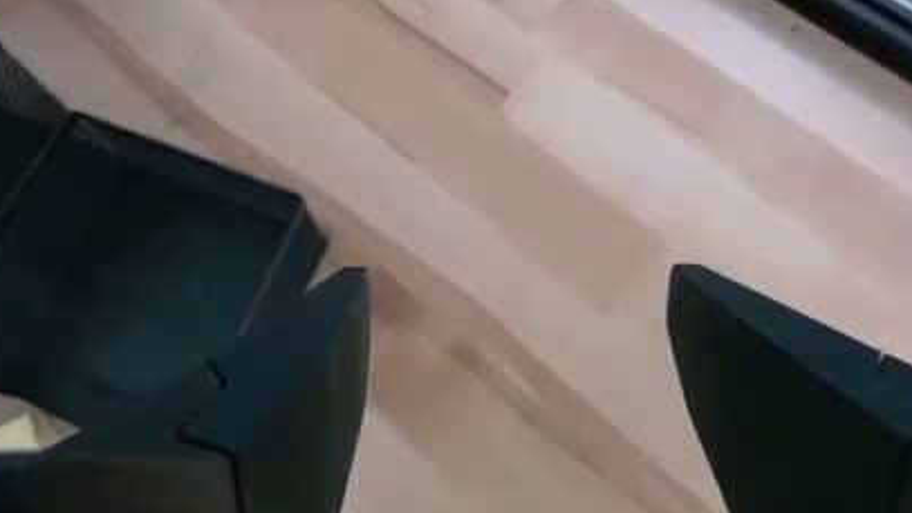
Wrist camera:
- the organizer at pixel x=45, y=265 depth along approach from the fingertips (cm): 16.6
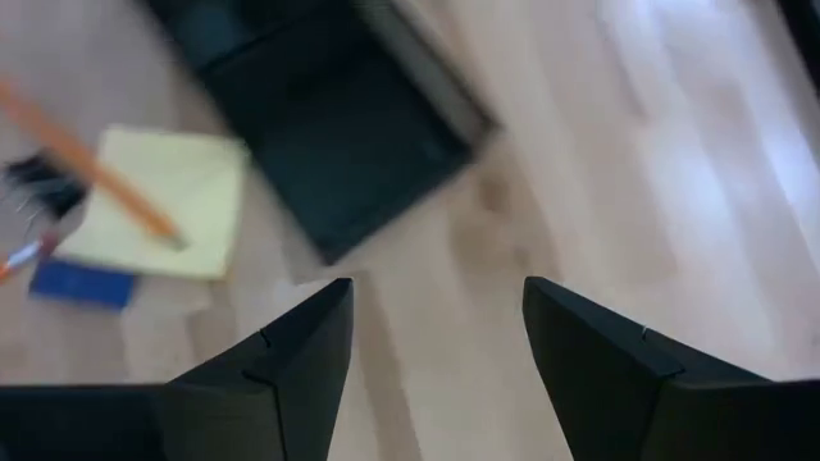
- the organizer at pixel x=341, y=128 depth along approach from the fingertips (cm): 14.9
